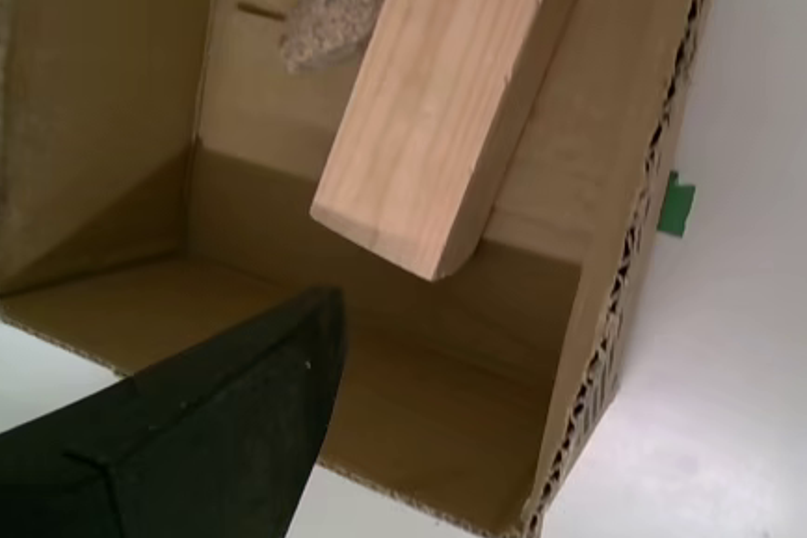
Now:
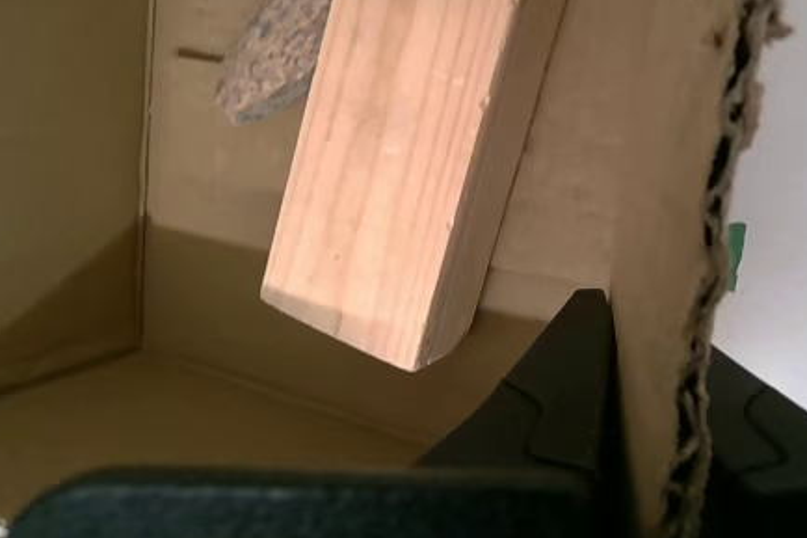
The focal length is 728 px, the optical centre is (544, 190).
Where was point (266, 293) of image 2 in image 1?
[315, 211]
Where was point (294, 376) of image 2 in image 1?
[319, 284]
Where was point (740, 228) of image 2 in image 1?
[690, 189]
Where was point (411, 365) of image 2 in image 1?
[430, 276]
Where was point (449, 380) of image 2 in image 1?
[447, 292]
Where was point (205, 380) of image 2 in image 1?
[242, 282]
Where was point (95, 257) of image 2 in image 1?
[156, 172]
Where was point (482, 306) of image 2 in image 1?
[484, 236]
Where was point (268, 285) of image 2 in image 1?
[317, 205]
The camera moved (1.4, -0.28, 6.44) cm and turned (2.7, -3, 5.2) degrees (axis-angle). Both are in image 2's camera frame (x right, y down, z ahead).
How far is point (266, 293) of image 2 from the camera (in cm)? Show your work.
Same point in image 1: (315, 211)
Lens distortion: small
With the camera's turn undone = (315, 211) rotated by (-2.7, 3, -5.2) degrees = (360, 264)
Parallax in x = 360 - 266 = 94 px
Pixels from centre = 360 - 544 = -184 px
Depth = (focal length × move right - pixels from centre × move ahead) / parallax = (728 × 1.4 - (-184) × 6.44) / 94 = (1019.2 - (-1184.96)) / 94 = 2204.16 / 94 = 23.4 cm
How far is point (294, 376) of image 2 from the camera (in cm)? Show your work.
Same point in image 1: (319, 284)
Lens distortion: small
With the camera's turn undone = (319, 284) rotated by (-2.7, 3, -5.2) degrees = (369, 336)
Parallax in x = 369 - 294 = 75 px
Pixels from centre = 369 - 544 = -175 px
Depth = (focal length × move right - pixels from centre × move ahead) / parallax = (728 × 1.4 - (-175) × 6.44) / 75 = (1019.2 - (-1127)) / 75 = 2146.2 / 75 = 28.6 cm
